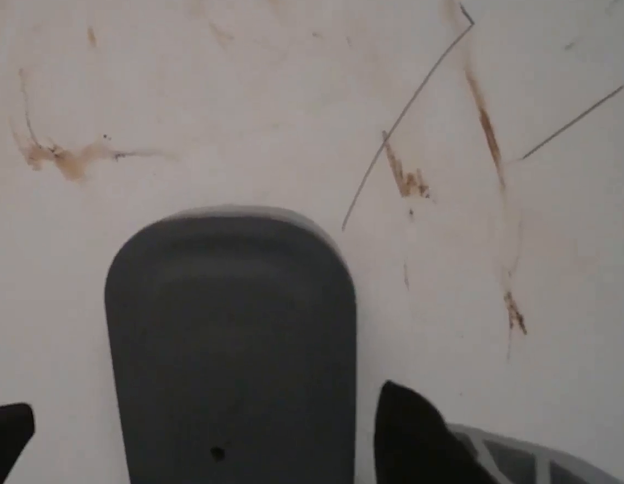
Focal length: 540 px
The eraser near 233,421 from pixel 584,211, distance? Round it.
10 centimetres.
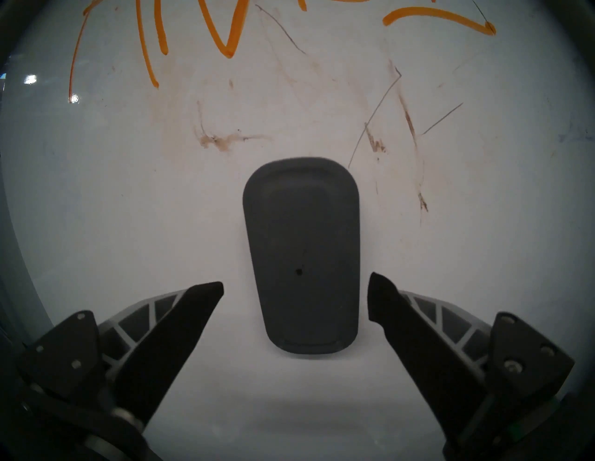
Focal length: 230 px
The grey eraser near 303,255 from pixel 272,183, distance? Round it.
4 centimetres.
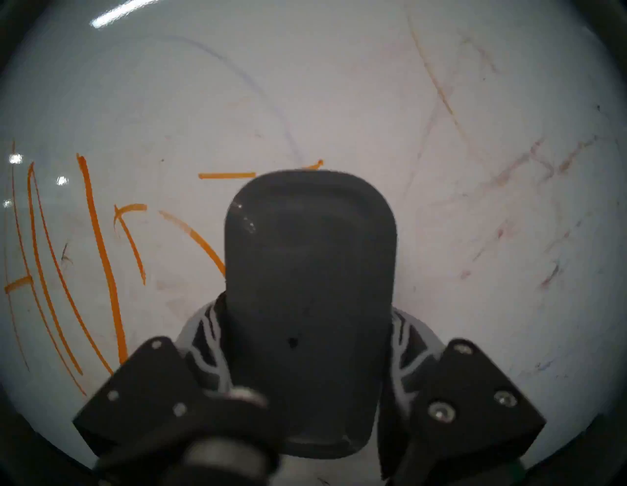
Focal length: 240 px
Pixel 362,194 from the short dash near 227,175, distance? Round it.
6 centimetres.
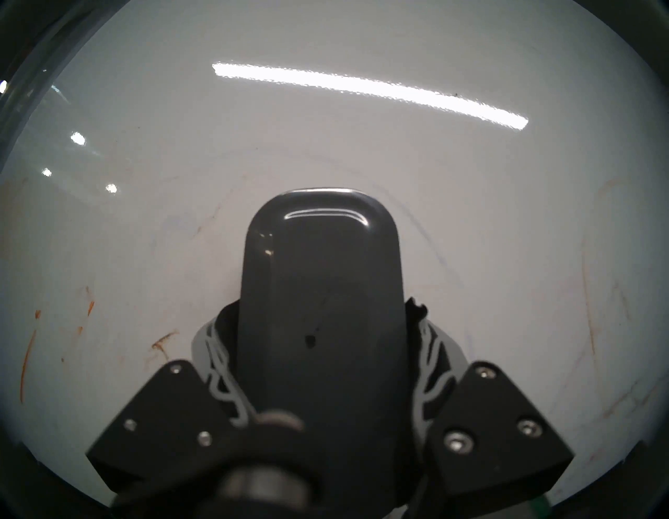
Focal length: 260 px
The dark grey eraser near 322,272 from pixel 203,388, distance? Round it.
5 centimetres.
